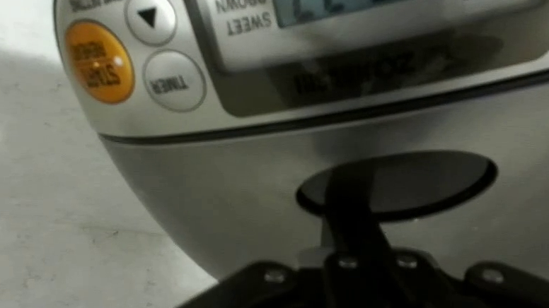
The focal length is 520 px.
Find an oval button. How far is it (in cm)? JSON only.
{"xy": [97, 53], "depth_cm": 14.9}
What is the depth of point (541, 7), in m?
0.122
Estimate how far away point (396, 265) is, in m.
0.125
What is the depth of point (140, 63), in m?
0.145
